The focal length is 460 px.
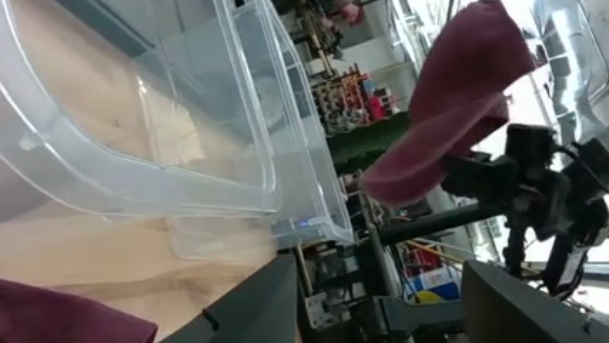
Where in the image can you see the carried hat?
(455, 79)

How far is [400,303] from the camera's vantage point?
0.745 metres

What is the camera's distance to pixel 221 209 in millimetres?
174

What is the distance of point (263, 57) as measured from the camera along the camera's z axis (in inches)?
17.98

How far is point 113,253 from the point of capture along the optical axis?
0.303m

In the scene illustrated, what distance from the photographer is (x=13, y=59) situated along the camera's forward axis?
0.283ft

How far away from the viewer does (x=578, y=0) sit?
369.1cm

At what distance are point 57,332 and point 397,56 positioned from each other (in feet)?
16.700

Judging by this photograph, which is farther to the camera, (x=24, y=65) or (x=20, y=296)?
(x=20, y=296)

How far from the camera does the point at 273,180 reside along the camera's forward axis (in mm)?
257

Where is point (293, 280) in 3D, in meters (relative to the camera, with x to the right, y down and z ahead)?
(-0.002, 0.022, 0.094)

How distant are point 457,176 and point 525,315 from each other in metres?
0.445

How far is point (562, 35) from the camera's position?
3797 millimetres

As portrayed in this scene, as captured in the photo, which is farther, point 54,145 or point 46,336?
point 46,336

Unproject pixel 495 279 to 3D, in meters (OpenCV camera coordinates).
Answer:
(0.038, 0.021, 0.088)

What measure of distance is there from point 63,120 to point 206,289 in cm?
32.3

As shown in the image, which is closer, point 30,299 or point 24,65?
point 24,65

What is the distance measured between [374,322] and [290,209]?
412mm
